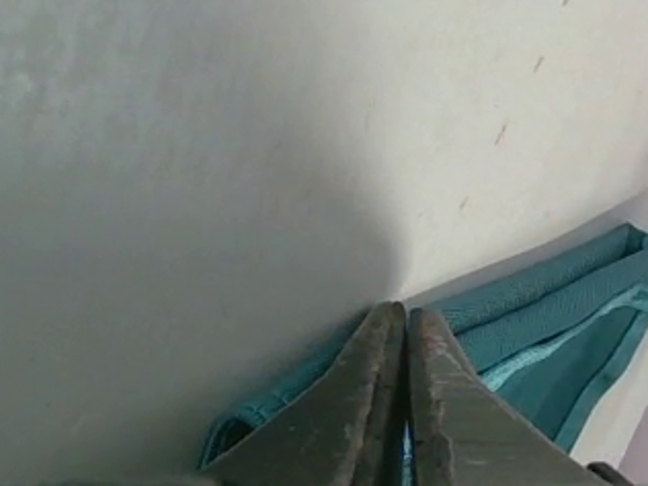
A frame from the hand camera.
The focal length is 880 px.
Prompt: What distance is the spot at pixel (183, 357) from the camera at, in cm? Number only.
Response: 10.5

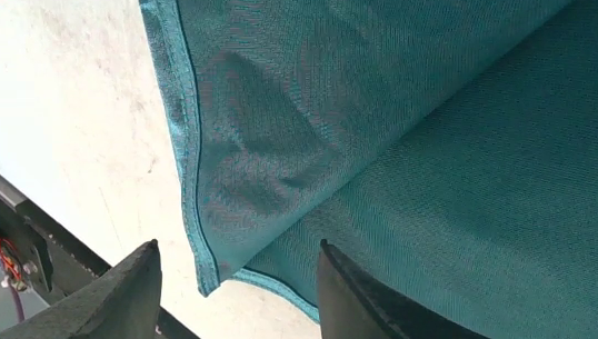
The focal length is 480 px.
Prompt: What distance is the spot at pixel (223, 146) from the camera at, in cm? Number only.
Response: 18.5

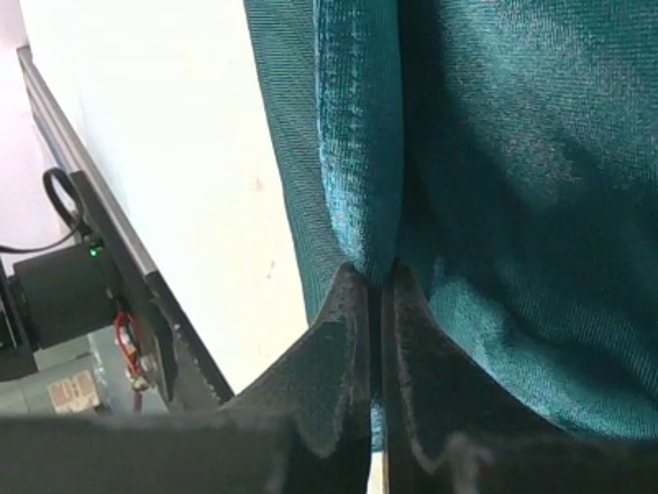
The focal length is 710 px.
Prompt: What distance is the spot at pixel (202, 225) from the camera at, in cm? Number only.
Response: 31.6

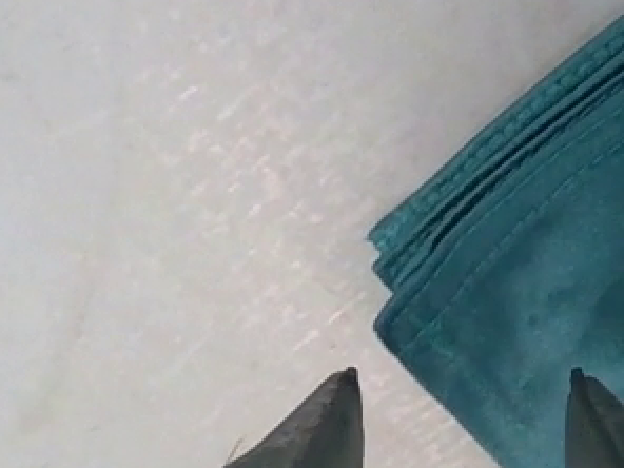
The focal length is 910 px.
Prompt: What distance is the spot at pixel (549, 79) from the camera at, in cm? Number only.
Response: 14.1

